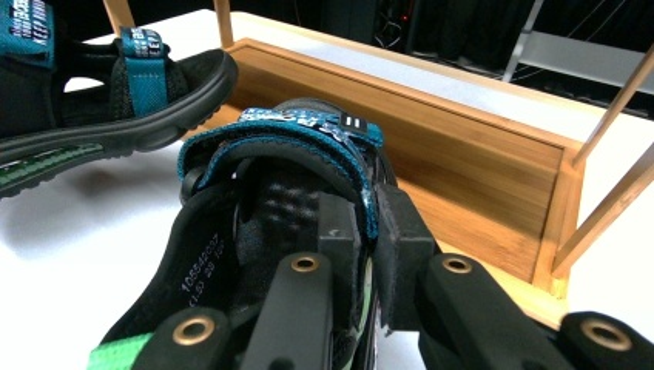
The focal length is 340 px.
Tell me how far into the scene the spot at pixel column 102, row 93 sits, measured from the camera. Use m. 0.238m
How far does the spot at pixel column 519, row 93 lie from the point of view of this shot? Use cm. 43.4cm
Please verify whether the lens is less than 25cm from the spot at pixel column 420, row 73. no
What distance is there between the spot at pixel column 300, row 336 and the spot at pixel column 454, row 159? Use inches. 11.4in
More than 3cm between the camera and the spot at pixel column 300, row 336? yes
